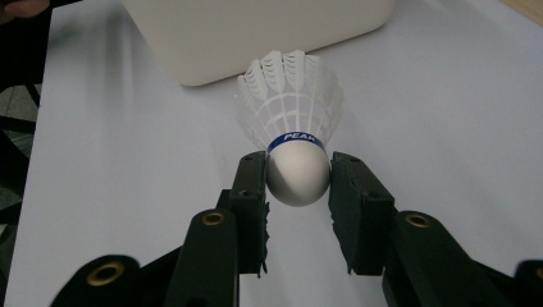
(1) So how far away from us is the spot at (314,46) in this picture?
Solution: 275mm.
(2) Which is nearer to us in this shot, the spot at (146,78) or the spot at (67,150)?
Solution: The spot at (67,150).
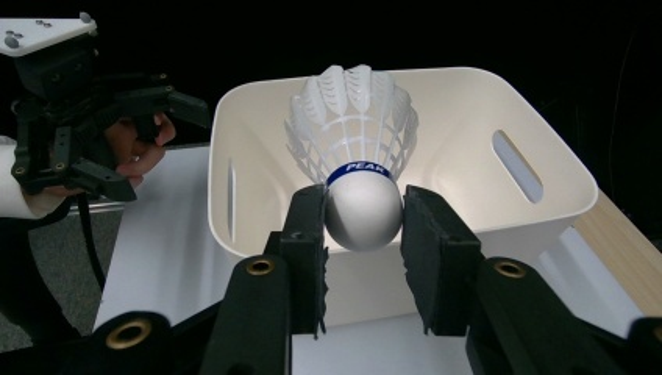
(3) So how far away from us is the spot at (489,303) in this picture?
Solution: 61mm.
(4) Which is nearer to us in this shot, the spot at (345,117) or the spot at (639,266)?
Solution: The spot at (345,117).
